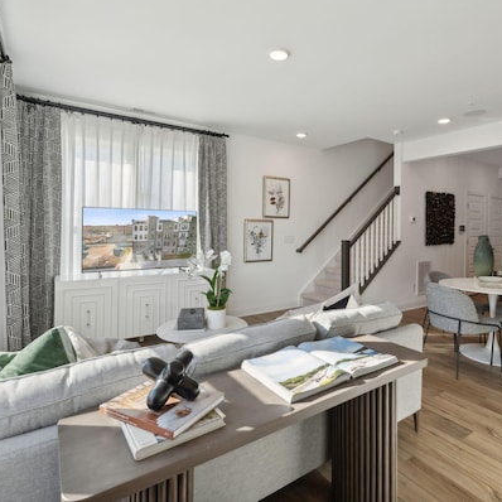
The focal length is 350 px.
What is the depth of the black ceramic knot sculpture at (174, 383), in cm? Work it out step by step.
Edges: (146, 399), (199, 385)
Physical size ≈ 15.1 cm
Size in pixels = √((199 − 146)² + (399 − 385)²) = 55 px
Distance = focal length × physical size / size in pixels = 350 × 15.1 / 55 = 96.1 cm
